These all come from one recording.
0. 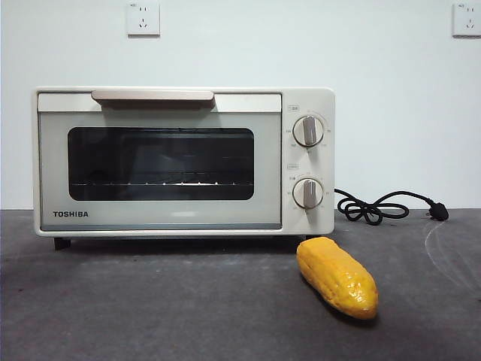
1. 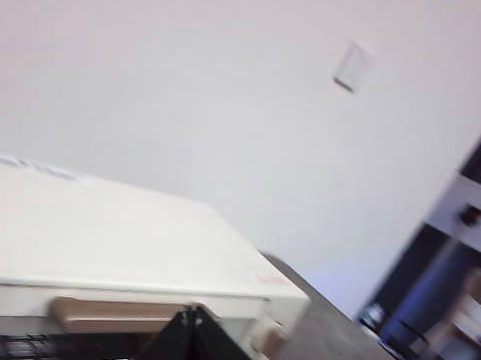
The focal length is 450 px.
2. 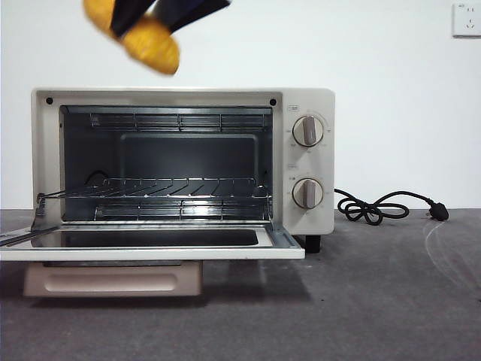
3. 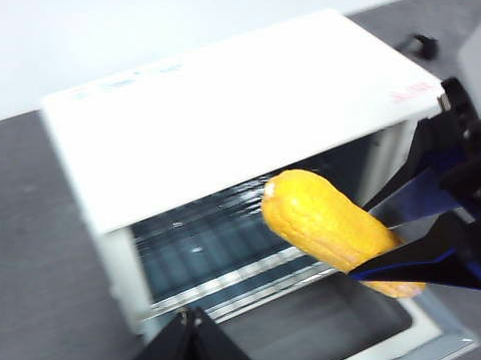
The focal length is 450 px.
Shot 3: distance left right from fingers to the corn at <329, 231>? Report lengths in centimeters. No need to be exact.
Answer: 9 to the right
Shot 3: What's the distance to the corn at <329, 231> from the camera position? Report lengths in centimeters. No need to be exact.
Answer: 29
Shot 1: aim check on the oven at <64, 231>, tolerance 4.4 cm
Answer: no
